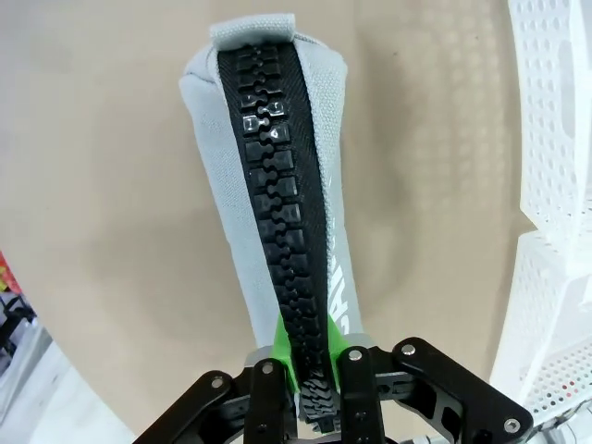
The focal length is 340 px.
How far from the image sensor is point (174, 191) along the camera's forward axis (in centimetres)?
20.0

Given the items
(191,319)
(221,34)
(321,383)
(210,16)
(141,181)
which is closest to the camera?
(221,34)

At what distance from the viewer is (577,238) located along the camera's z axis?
15.5 cm

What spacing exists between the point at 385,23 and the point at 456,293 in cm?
20.7

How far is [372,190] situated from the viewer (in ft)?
0.69

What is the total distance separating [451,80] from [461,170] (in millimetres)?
61

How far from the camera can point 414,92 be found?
0.608 ft

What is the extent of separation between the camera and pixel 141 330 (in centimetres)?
24.3

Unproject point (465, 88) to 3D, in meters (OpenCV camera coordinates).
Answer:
(0.113, -0.091, 0.183)

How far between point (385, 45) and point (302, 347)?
0.558 feet

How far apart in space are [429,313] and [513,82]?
0.19 meters

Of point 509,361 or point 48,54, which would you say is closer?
point 48,54

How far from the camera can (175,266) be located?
0.729 feet

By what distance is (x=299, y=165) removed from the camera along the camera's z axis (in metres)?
0.11

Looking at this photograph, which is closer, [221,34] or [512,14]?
[221,34]

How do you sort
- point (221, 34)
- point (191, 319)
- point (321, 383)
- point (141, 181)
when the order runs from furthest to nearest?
1. point (191, 319)
2. point (141, 181)
3. point (321, 383)
4. point (221, 34)

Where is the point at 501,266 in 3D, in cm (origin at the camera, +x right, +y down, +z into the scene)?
(17.6, 3.1, 24.0)

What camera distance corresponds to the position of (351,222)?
0.22 metres

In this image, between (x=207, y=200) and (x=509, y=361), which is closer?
(x=207, y=200)

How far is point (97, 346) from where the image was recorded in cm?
24.6

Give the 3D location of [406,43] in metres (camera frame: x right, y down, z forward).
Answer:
(0.070, -0.112, 0.172)

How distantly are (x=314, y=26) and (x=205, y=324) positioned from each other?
0.22 metres

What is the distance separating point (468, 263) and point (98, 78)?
28.9cm
